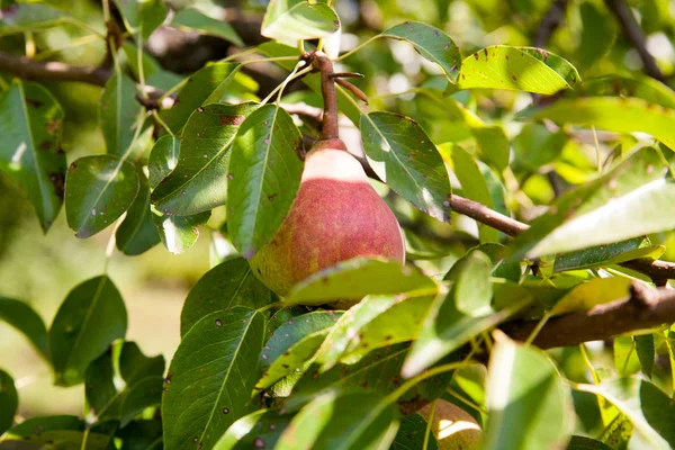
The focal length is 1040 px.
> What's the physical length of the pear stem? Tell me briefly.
The maximum extent of the pear stem is roughly 1.6 in.
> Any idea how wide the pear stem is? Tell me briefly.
Width-wise, the pear stem comes in at 0.3 in.
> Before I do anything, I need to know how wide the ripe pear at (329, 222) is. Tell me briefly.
The span of the ripe pear at (329, 222) from edge to edge is 2.4 in.
